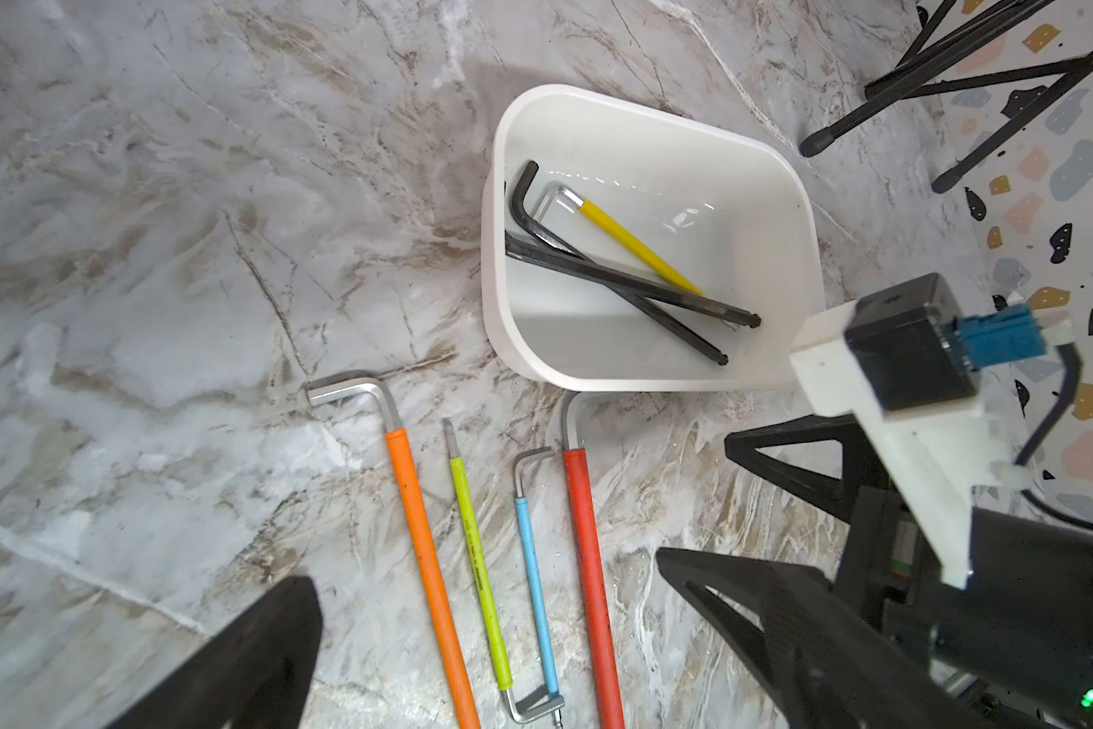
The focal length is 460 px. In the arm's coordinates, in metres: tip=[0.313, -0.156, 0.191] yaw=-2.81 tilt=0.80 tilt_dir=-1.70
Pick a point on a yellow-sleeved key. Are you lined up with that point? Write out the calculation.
Yellow-sleeved key: pixel (639, 247)
Going straight down, the gripper lands at: (407, 507)
Gap right in the picture ≈ 0.150 m
Gap up in the picture ≈ 0.159 m
Picture right, in the arm's axes = (cos(yaw), sin(yaw)) = (cos(-2.81), sin(-2.81)) = (-0.946, -0.326)
Picture up, in the arm's axes = (-sin(yaw), cos(yaw)) = (0.326, -0.946)
Move = gap right · picture right + gap up · picture up = 0.150 · (-0.946, -0.326) + 0.159 · (0.326, -0.946) = (-0.090, -0.199) m
New position = tip + move = (0.313, -0.156) + (-0.090, -0.199) = (0.223, -0.355) m
Length of the move = √((-0.090)² + (-0.199)²) = 0.218 m
Lined up (within 0.02 m)? 0.218 ≥ 0.02, so no
